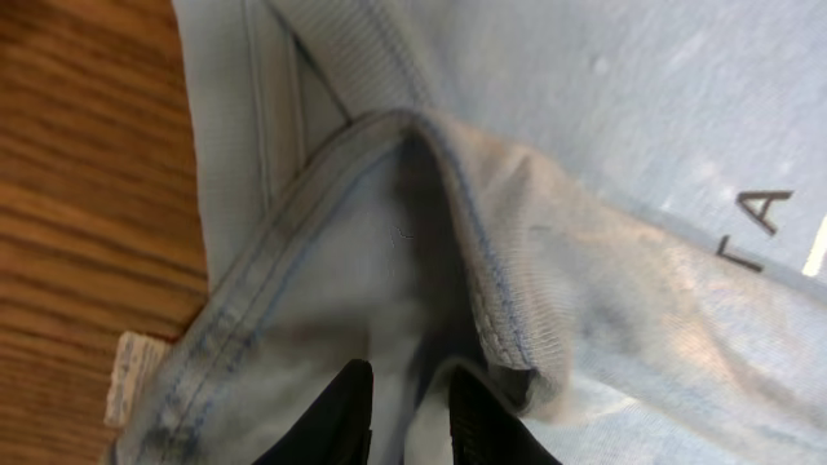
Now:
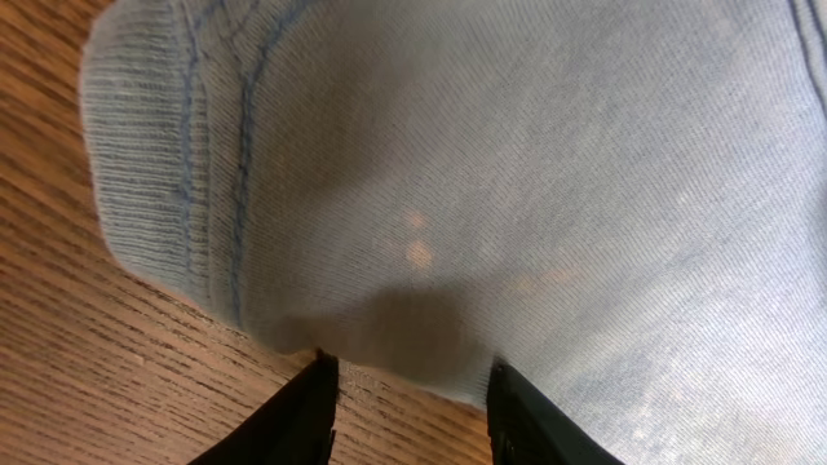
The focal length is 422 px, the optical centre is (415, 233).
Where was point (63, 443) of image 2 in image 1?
out of view
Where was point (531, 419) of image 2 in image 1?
on the gripper
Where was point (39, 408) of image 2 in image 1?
out of view
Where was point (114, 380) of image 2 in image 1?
out of view
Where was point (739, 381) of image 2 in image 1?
out of view
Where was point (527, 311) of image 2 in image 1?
out of view
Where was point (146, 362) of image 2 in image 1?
out of view
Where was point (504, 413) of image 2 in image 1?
on the gripper
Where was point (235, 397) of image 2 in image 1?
out of view
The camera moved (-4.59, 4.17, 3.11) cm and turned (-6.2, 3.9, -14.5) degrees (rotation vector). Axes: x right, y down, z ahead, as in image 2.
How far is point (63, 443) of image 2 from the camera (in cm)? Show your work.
Match in image 1: out of view, so can't triangulate
Depth by eye ~ 9.8 cm
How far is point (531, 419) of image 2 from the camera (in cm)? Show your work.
Match in image 1: it moves with the camera, so can't triangulate
Depth by eye ~ 6.7 cm
